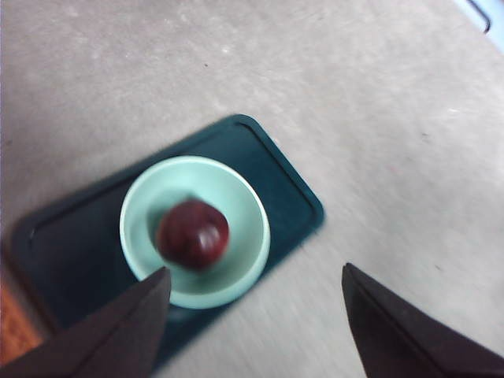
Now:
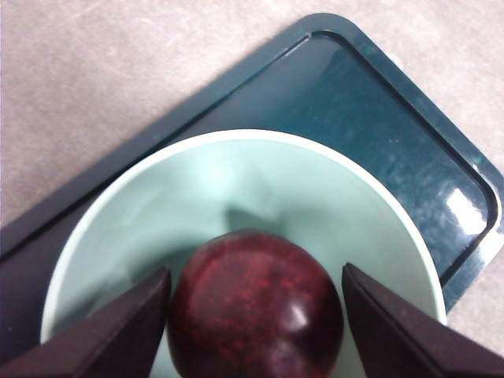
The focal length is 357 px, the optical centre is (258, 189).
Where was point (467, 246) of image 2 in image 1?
[296, 231]
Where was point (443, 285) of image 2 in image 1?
[284, 246]
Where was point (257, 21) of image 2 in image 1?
[209, 113]
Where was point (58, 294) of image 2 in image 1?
[124, 207]
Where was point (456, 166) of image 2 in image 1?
[298, 194]
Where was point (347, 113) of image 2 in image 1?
[249, 163]
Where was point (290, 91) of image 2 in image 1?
[222, 149]
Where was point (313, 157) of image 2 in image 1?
[226, 174]
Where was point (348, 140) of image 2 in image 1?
[248, 175]
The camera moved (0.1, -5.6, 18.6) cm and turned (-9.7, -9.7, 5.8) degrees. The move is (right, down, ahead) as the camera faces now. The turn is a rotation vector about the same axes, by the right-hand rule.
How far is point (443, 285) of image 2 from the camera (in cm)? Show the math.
Same point in image 1: (284, 246)
Lens distortion: small
Corrected for the turn = (284, 246) rotated by (9.7, 9.7, -5.8) degrees = (348, 180)
Parallax in y = 180 − 285 = -105 px
Pixels from centre = 180 − 189 = -9 px
Depth = (focal length × move down − pixels from centre × move ahead) / parallax = (357 × (-5.6) − (-9) × 18.6) / (-105) = (-1999.2 − (-167.4)) / (-105) = -1831.8 / (-105) = 17.4 cm
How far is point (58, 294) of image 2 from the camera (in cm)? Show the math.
Same point in image 1: (124, 207)
Lens distortion: small
Corrected for the turn = (124, 207) rotated by (9.7, 9.7, -5.8) degrees = (189, 157)
Parallax in y = 157 − 294 = -137 px
Pixels from centre = 157 − 189 = -32 px
Depth = (focal length × move down − pixels from centre × move ahead) / parallax = (357 × (-5.6) − (-32) × 18.6) / (-137) = (-1999.2 − (-595.2)) / (-137) = -1404 / (-137) = 10.2 cm
